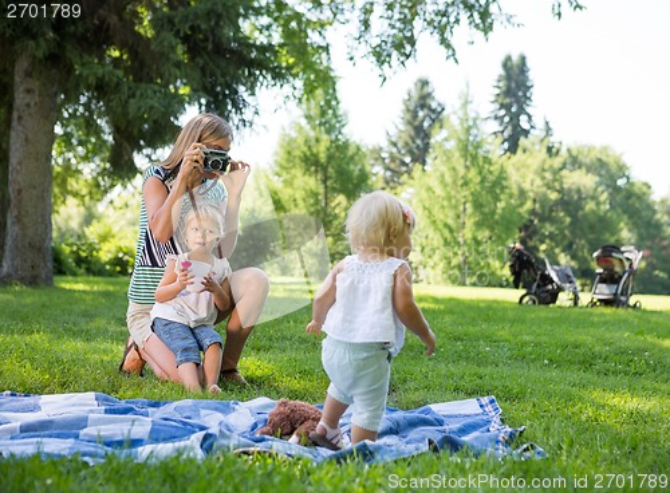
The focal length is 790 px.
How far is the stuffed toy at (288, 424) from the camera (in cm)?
331.1
